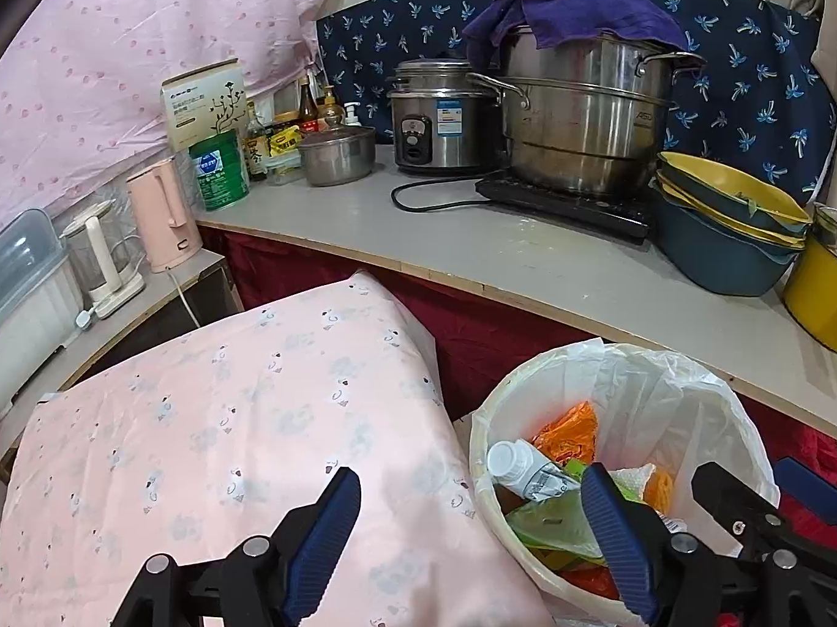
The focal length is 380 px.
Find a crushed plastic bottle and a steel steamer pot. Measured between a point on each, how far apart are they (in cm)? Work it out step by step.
Crushed plastic bottle: at (520, 464), depth ~ 26.1 cm
Steel steamer pot: at (590, 118), depth ~ 41.2 cm
Offset across the image ~ 42.9 cm
Depth offset = 41.2 - 26.1 = 15.1 cm
Distance = sqrt(offset across the image**2 + depth offset**2) = sqrt(42.9**2 + 15.1**2) = 45.5 cm
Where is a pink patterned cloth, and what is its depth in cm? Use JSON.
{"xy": [223, 437], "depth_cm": 29.0}
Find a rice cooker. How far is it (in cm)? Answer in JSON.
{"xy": [443, 125], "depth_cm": 61.7}
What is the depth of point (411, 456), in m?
0.278
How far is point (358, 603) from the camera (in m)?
0.197
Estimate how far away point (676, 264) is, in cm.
44.5
